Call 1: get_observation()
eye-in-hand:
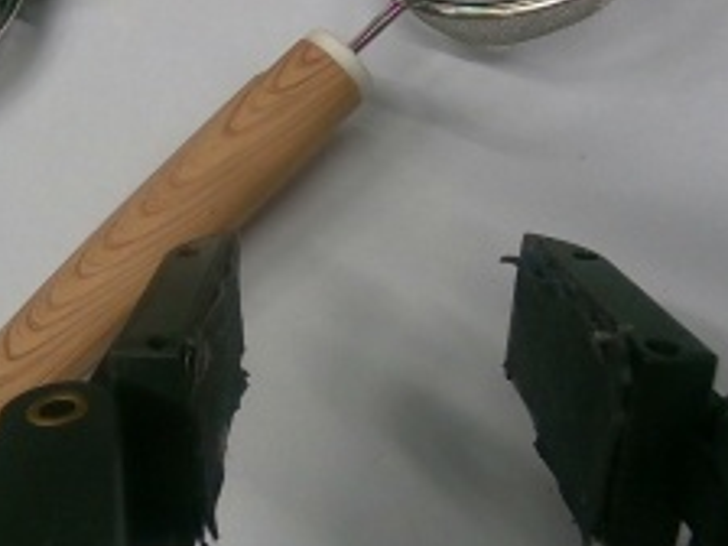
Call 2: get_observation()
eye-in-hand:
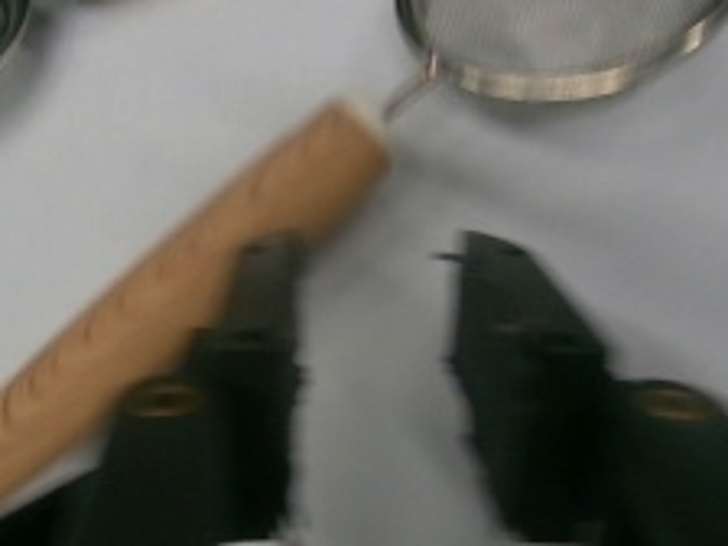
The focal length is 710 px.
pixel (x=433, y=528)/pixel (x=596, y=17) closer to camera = pixel (x=433, y=528)
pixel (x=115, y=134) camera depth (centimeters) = 18
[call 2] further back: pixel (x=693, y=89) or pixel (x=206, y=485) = pixel (x=693, y=89)
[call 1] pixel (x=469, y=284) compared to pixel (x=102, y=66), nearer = pixel (x=469, y=284)
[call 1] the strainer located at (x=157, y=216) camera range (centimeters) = 14
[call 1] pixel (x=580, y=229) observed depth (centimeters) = 15
